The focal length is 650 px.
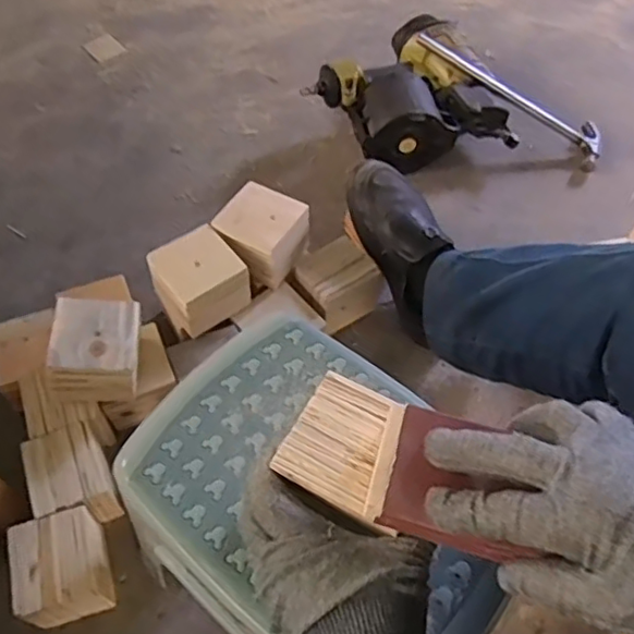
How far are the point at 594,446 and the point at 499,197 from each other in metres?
0.824

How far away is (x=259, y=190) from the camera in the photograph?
2.898 feet

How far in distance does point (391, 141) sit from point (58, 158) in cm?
58.2

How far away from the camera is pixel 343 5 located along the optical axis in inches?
56.34

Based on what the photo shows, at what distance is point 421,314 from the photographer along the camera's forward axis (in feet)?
2.883

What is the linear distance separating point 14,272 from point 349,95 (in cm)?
60.8

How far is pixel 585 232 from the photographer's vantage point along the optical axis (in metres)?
1.076

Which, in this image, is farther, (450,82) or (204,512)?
(450,82)

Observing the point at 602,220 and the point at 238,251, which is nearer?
the point at 238,251

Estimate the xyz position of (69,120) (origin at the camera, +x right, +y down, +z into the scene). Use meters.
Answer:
(-0.459, -0.364, 1.209)

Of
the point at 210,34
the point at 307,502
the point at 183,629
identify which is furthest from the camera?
the point at 210,34

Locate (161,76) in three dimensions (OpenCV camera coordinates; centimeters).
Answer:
(-30.5, -47.2, 128.5)

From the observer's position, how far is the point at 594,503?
32.5 cm

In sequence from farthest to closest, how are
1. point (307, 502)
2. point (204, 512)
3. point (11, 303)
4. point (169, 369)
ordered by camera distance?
point (11, 303) > point (169, 369) > point (204, 512) > point (307, 502)

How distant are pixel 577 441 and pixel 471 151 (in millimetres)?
864

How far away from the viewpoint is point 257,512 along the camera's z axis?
42.4 centimetres

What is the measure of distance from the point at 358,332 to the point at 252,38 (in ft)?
2.486

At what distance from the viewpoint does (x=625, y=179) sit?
113.8 cm

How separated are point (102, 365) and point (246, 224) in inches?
10.05

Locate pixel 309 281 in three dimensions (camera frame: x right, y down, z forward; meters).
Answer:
(-0.010, -0.049, 0.899)

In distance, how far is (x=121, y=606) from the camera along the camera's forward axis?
0.759 metres

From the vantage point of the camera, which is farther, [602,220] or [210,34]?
[210,34]

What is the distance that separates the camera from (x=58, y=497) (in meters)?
0.731
